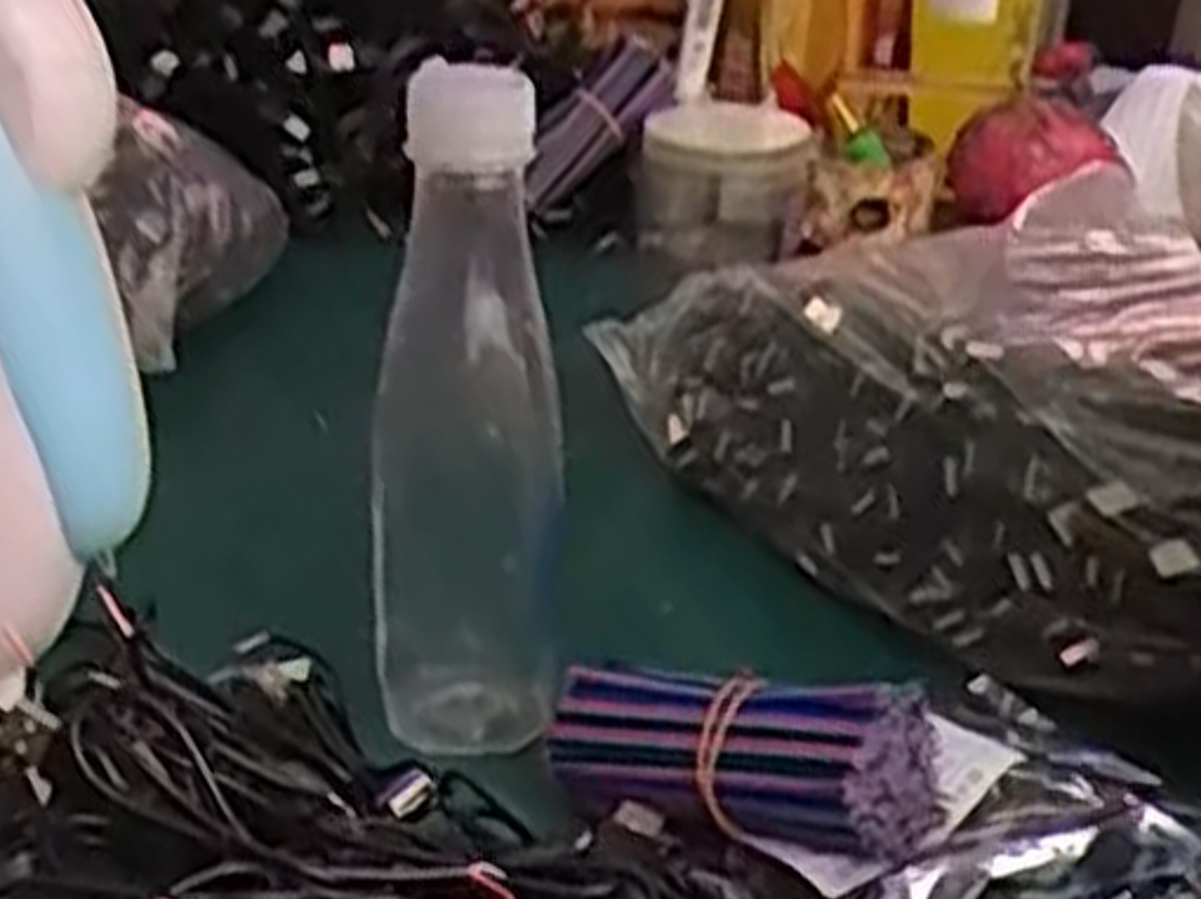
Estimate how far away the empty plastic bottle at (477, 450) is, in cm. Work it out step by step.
Edge pixels: (468, 65), (464, 757)
Physical size ≈ 20.2 cm
Size in the image = √((468 - 464)² + (757 - 65)²) = 692 px
Focal length ≈ 1780 px
Distance = focal length × physical size / size in the image = 1780 × 20.2 / 692 = 52.0 cm
